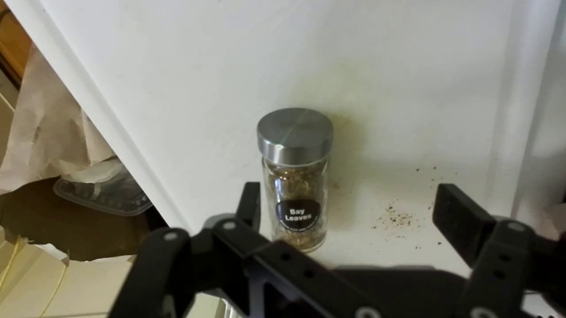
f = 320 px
Q: Can you tell me whether the lid located at [294, 132] or point [418, 301] is closer to the camera?
(A) point [418, 301]
(B) the lid located at [294, 132]
A: A
Q: Estimate how far the lid located at [294, 132] lies from point [236, 234] in the physical scene.
(A) 2.1 cm
(B) 4.3 cm
(C) 8.8 cm
A: C
Q: Determine whether point [27, 163] is positioned at a distance of less than 17 cm from the camera.
(A) No
(B) Yes
A: A
Q: Which of these is closer to the viewer: point [414, 90] or point [508, 276]?
(A) point [414, 90]
(B) point [508, 276]
A: B
